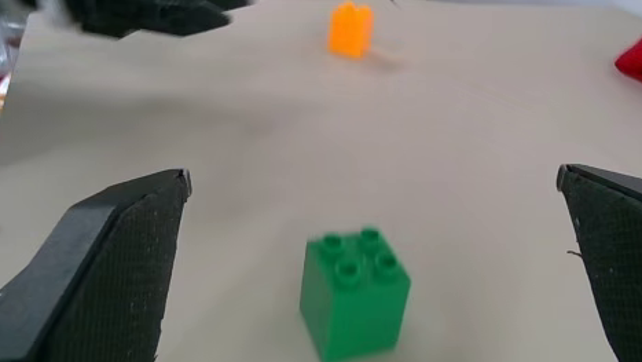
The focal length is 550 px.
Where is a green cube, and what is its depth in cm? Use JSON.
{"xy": [353, 295], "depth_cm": 19.3}
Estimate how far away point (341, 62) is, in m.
0.486
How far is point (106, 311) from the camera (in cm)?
6.7
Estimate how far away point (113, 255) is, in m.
0.070
